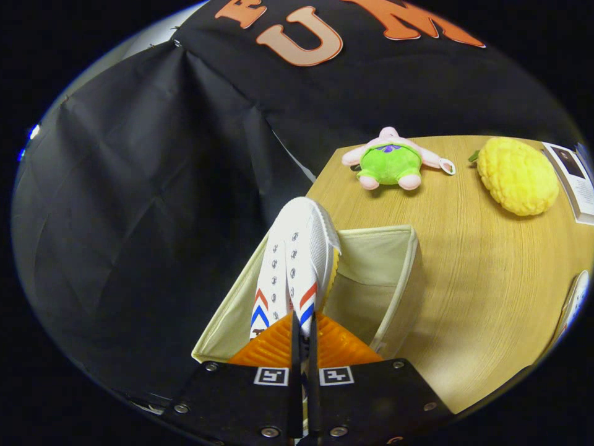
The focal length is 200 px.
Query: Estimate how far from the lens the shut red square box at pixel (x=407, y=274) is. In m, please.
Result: Not in this picture
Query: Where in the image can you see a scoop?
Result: No scoop in view
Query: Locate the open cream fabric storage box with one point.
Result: (x=392, y=272)
